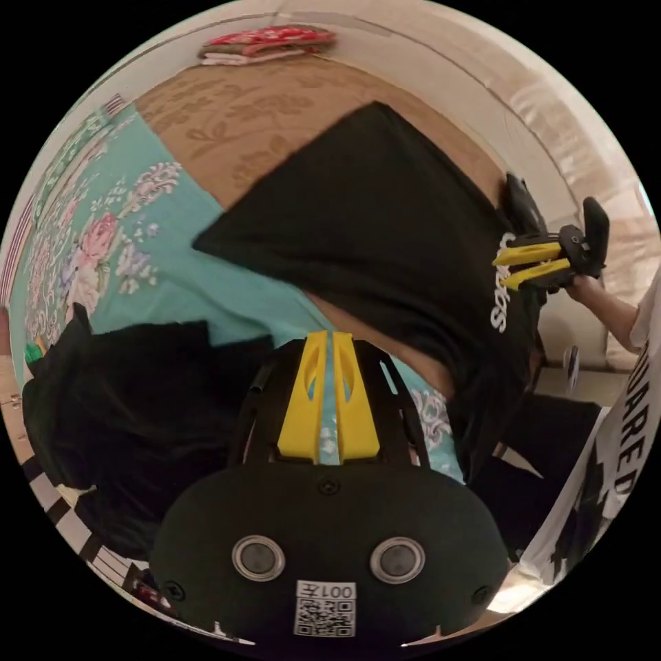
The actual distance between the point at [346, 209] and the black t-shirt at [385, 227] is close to 8 cm.
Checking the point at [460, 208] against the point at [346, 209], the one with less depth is the point at [346, 209].
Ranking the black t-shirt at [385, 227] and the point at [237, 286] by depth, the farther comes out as the black t-shirt at [385, 227].
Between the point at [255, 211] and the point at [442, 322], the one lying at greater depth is the point at [442, 322].
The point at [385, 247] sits 31 cm from the camera.
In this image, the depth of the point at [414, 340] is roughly 32 cm.
